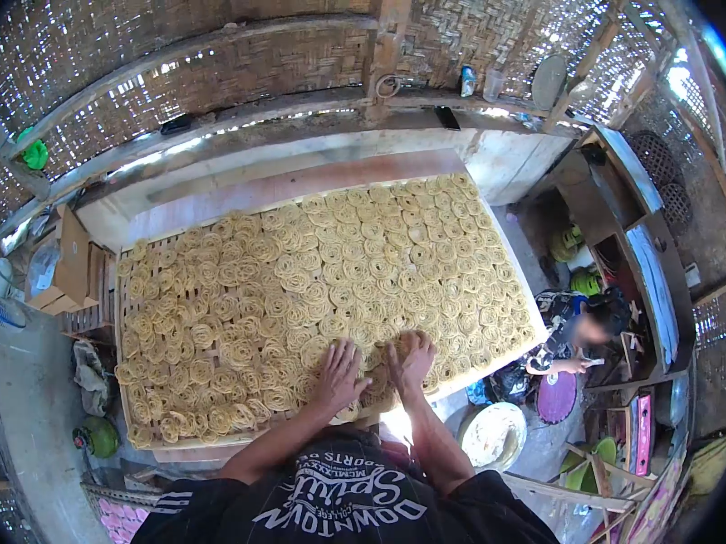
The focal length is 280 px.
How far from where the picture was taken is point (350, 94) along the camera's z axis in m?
0.79

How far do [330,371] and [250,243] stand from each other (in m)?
0.38

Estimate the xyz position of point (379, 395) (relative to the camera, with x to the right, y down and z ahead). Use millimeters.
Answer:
(40, 283, 594)

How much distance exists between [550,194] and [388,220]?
5.485ft

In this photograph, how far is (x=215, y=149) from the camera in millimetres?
745

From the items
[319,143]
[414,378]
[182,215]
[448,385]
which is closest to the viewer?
[414,378]

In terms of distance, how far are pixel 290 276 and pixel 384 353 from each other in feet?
0.96

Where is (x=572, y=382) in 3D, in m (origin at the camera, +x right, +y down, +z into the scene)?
(1.157, 0.603, 1.113)

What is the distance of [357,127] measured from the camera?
2.716ft

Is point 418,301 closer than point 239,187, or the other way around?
point 418,301

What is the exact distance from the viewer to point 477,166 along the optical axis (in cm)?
126.9

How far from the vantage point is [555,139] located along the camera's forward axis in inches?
45.29

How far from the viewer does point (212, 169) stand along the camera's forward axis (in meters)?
0.77

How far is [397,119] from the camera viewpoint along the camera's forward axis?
884 millimetres

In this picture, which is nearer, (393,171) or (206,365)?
(206,365)

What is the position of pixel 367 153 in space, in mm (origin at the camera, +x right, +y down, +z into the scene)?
(23, -441, 978)

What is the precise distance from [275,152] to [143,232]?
1.631 feet

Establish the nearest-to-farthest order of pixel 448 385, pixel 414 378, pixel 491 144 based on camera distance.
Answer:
pixel 414 378, pixel 448 385, pixel 491 144

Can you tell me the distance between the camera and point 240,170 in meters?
0.89

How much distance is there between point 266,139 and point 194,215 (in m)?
0.33

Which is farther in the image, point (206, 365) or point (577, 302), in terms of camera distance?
point (577, 302)

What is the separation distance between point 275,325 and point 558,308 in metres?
1.08

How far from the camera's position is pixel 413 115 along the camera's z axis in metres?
0.92
